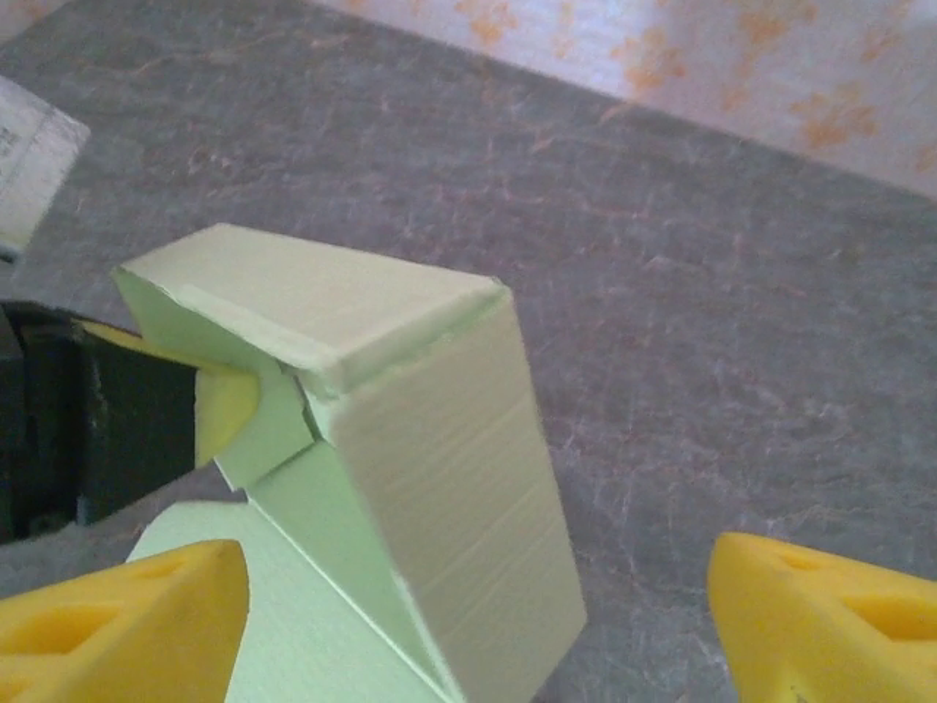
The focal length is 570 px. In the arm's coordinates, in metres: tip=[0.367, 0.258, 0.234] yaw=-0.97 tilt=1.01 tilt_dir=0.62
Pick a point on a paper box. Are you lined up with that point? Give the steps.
Paper box: pixel (441, 456)
Going straight down, the gripper lands at: (479, 589)
Gap right in the picture ≈ -0.006 m
Gap up in the picture ≈ 0.018 m
Picture right, in the arm's axes = (cos(yaw), sin(yaw)) = (cos(-0.97), sin(-0.97)) = (0.565, -0.825)
Picture up, in the arm's axes = (-sin(yaw), cos(yaw)) = (0.825, 0.565)
Move = gap right × picture right + gap up × picture up = -0.006 × (0.565, -0.825) + 0.018 × (0.825, 0.565) = (0.011, 0.015) m
New position = tip + move = (0.367, 0.258) + (0.011, 0.015) = (0.378, 0.273) m
Distance to move = √(0.011² + 0.015²) = 0.019 m
Lined up (within 0.02 m)? 0.019 < 0.02, so yes
